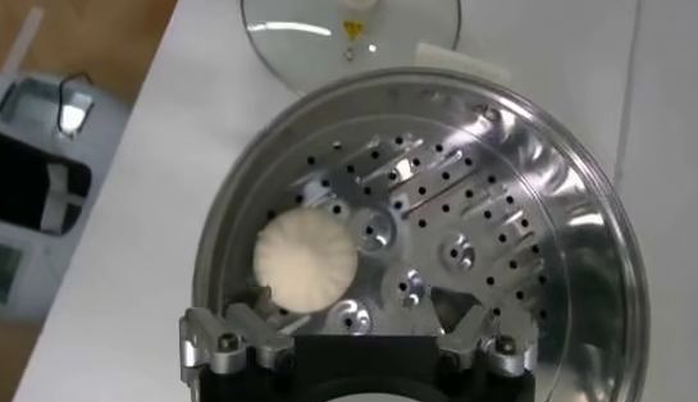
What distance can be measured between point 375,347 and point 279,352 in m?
0.036

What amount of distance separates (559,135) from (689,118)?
1.395 ft

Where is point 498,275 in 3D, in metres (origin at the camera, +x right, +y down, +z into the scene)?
(0.121, 0.061, 0.349)

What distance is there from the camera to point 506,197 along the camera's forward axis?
0.366m

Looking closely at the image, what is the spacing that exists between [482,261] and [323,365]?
0.234 metres

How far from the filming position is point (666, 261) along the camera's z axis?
541 mm

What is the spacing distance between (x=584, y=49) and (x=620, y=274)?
41.1 centimetres

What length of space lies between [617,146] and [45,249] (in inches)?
42.78

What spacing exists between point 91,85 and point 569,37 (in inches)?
41.20

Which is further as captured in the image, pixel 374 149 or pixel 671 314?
pixel 671 314

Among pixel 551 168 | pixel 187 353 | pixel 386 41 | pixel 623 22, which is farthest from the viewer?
pixel 623 22

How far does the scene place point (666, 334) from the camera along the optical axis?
0.523 metres

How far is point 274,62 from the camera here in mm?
514

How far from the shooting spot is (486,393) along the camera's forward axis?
0.139m

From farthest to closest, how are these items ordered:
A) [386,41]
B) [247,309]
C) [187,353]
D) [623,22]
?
[623,22], [386,41], [247,309], [187,353]

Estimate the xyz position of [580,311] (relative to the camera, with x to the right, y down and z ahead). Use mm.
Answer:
(178, 85, 332)

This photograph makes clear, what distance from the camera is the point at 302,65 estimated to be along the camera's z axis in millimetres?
517

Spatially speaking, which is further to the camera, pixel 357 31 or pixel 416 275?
pixel 357 31

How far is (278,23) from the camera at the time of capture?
20.60 inches

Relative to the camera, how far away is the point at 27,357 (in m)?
1.059

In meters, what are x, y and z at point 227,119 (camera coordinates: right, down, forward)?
(-0.144, -0.096, 0.496)

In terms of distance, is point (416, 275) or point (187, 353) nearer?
point (187, 353)

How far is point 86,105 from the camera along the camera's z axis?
1.004 metres
